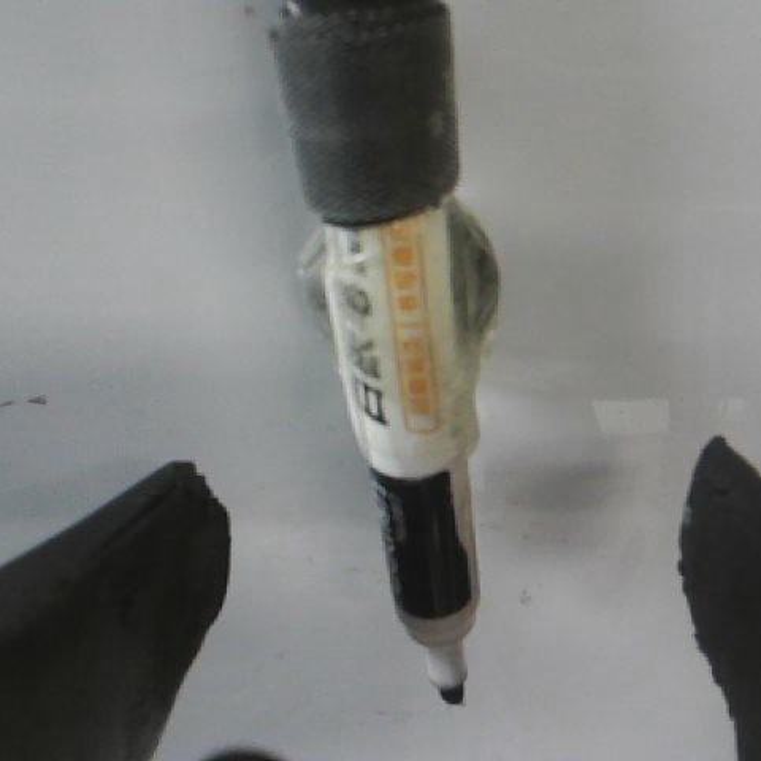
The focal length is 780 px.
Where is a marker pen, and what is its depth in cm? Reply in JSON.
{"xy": [400, 268], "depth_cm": 9.7}
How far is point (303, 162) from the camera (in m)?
0.09
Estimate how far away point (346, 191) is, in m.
0.09
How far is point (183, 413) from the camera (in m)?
0.14
